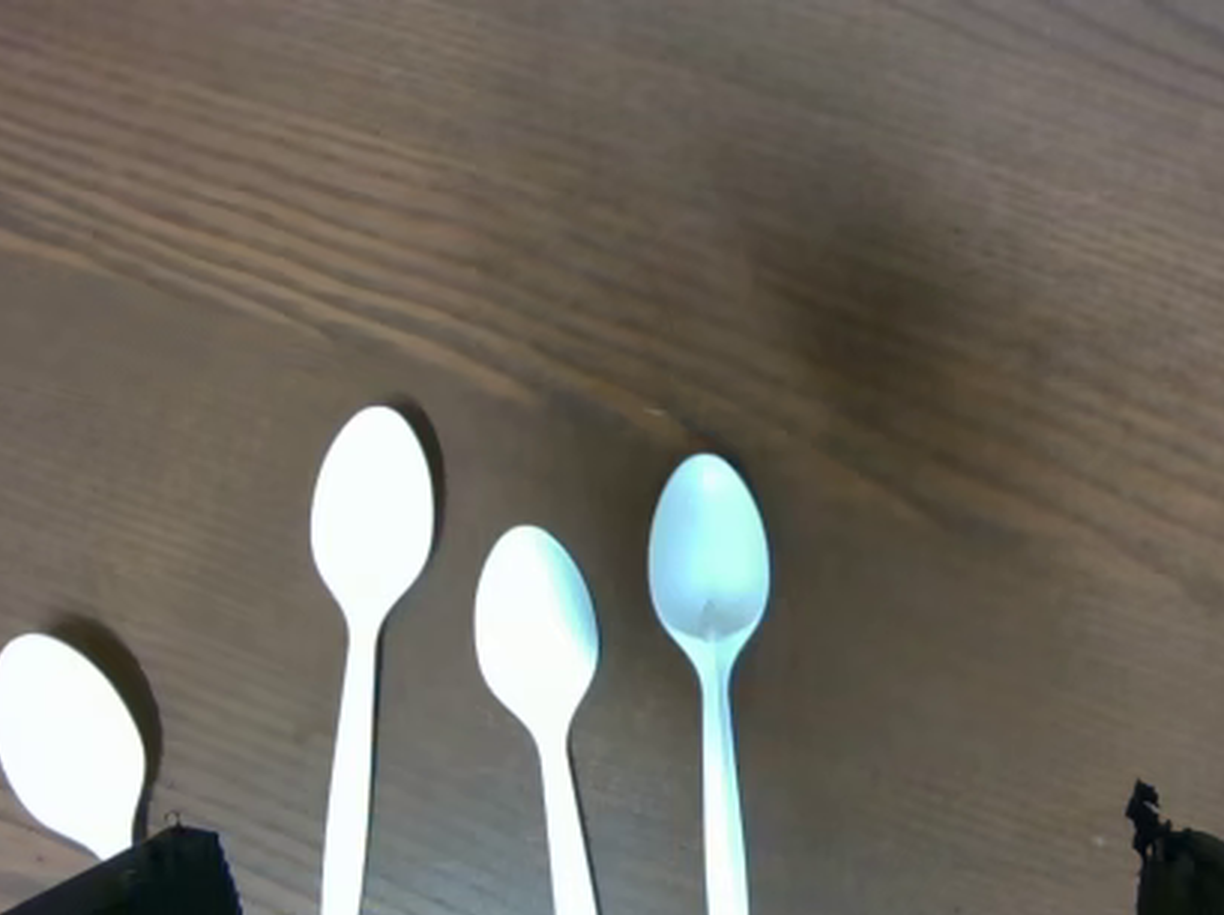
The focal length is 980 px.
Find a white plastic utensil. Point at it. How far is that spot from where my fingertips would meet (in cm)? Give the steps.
Where the fingertips would meet: at (666, 884), depth ≈ 9.5 cm
White plastic utensil: at (64, 734), depth ≈ 28.2 cm
Forward = object depth − fingertip depth = 28.2 − 9.5 = 18.7 cm
Right of the fingertips ≈ -17.8 cm
Down from the fingertips ≈ 2.3 cm
Total distance = √(forward² + right² + down²) = √(18.7² + (-17.8)² + 2.3²) = 25.9 cm
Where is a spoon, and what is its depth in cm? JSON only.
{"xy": [710, 569], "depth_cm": 30.1}
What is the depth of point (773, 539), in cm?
31.5
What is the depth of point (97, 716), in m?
0.284
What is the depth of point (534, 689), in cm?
29.6
